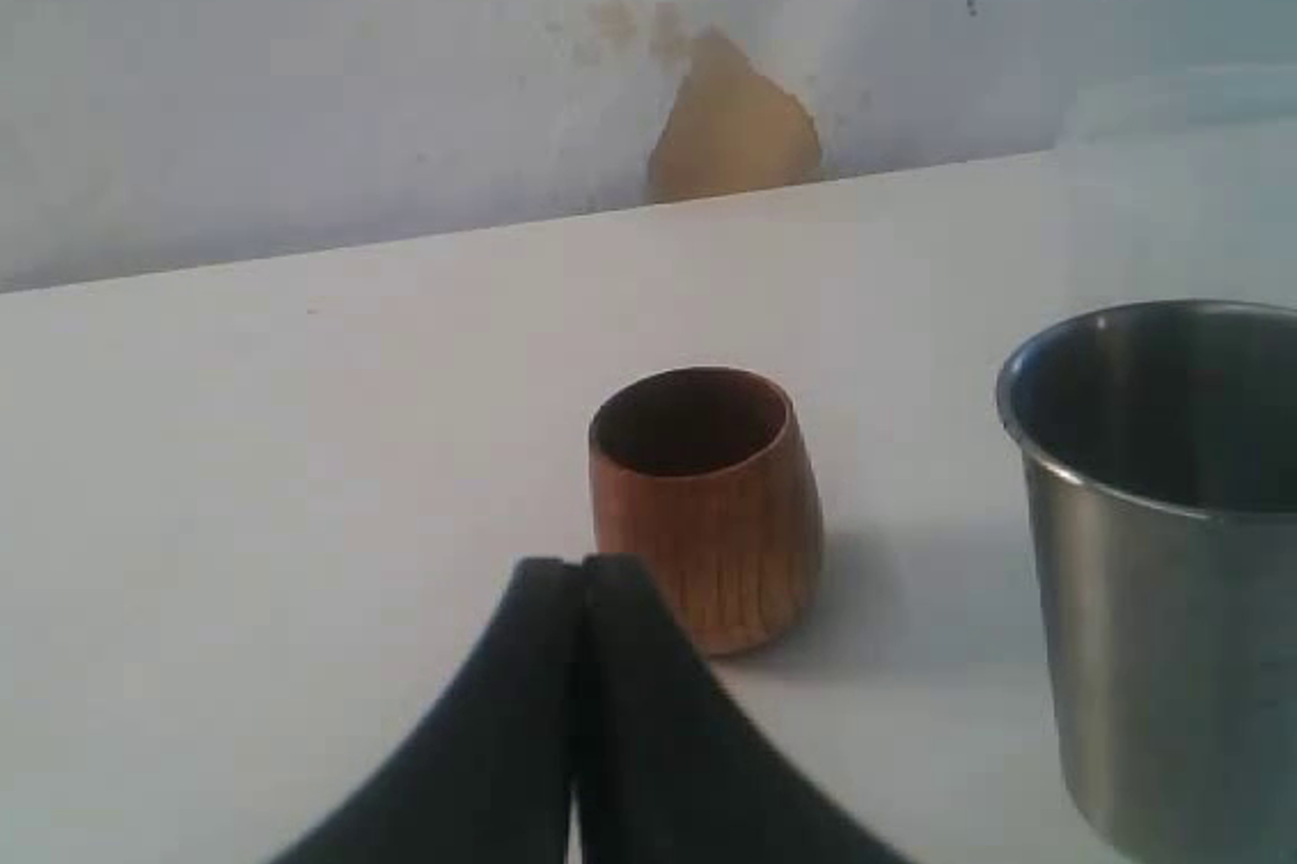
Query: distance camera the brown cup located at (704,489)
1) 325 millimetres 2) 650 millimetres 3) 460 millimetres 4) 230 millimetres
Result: 1) 325 millimetres
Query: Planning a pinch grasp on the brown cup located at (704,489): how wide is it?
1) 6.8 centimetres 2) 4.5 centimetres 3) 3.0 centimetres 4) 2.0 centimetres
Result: 1) 6.8 centimetres
